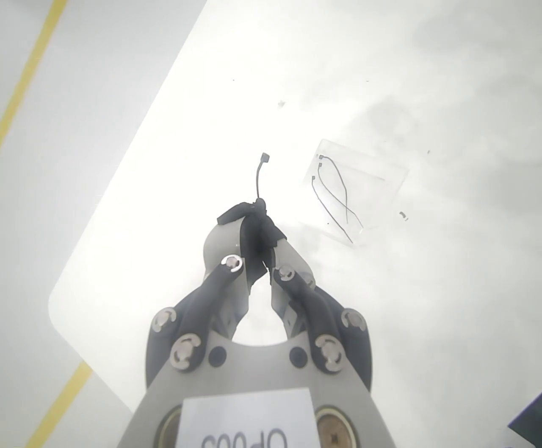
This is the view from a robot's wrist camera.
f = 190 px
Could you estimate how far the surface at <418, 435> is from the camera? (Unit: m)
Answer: 0.222 meters
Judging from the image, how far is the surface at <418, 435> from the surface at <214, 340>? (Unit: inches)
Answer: 13.1 inches
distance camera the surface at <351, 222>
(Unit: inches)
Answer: 9.4 inches
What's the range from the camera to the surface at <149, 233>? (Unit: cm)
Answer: 30.8 centimeters
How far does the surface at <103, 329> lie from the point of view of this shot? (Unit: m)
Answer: 0.329 meters
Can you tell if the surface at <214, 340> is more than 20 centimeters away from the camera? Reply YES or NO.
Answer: NO
